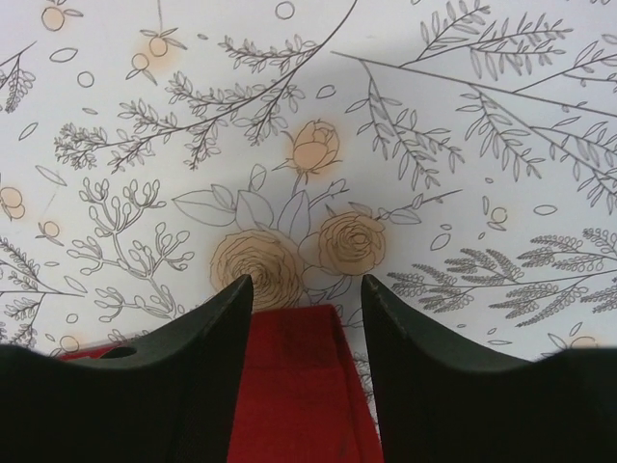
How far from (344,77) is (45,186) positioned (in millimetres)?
128

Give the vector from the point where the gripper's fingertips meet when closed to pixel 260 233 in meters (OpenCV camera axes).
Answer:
(-0.018, -0.020, 0.003)

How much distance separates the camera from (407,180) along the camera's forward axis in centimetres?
14.2

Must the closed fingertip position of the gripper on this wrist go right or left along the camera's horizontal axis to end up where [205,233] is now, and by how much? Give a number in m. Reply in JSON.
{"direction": "left", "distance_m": 0.040}

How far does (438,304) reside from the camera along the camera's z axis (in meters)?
0.153

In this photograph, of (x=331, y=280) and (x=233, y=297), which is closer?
(x=233, y=297)

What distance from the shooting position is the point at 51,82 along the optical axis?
143 millimetres

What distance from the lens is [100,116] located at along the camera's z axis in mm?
145

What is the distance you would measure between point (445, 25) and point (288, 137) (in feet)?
0.215

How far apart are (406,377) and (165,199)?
11.5cm

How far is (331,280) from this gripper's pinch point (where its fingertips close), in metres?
0.012

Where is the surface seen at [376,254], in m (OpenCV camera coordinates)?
(0.027, 0.007, 0.150)

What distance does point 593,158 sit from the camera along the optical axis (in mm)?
134

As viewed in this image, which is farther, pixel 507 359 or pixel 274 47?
pixel 274 47

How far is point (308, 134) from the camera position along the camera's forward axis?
140 millimetres

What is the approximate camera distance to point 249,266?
156mm

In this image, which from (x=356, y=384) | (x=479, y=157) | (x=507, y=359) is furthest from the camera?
(x=356, y=384)

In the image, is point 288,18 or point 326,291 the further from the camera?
point 326,291

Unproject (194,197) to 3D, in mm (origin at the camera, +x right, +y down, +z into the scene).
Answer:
(-46, -15, 150)

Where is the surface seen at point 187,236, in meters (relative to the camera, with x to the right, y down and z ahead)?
(-0.050, 0.000, 0.155)

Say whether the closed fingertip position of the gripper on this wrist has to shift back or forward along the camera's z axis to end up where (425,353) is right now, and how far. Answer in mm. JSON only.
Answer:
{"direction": "back", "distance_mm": 75}

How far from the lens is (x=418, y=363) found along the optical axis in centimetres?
6.9

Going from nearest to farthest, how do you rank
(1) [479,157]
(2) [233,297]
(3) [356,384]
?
1. (2) [233,297]
2. (1) [479,157]
3. (3) [356,384]

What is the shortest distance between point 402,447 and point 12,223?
6.86 inches

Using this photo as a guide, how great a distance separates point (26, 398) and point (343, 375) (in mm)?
142

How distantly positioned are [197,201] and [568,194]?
141 millimetres

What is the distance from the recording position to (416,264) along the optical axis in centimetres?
15.0
